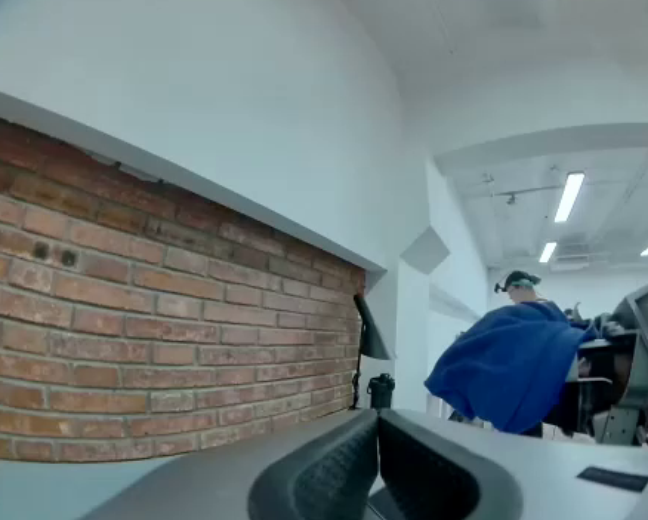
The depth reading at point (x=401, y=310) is 988 mm.
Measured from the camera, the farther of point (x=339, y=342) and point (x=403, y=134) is point (x=403, y=134).
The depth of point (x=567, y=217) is 2680 mm.
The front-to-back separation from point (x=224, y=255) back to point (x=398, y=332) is 285 mm.
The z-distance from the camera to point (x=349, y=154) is 923 mm.
